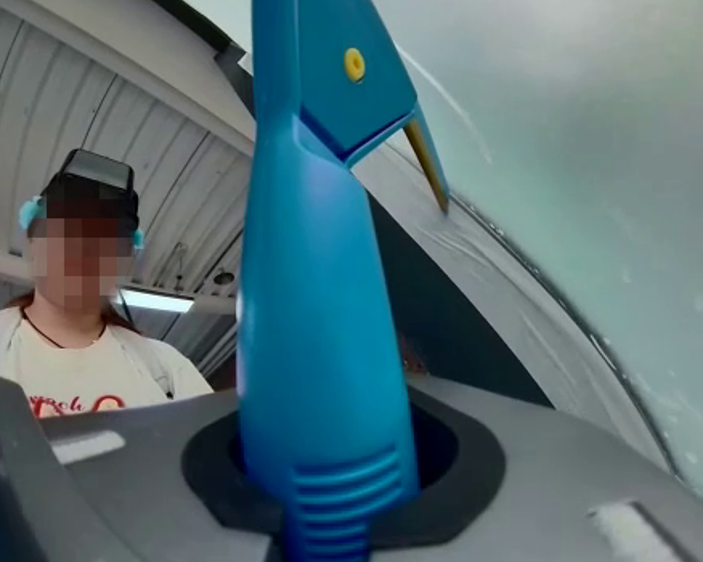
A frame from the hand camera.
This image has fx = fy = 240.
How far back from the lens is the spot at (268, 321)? 0.063 meters.
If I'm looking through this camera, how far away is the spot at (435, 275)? 0.187 meters.
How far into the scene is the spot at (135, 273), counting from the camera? 1.827 meters.
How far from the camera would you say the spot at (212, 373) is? 3.412 meters.
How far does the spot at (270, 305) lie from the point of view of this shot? 0.063 meters.
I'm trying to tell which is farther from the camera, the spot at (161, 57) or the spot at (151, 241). The spot at (151, 241).
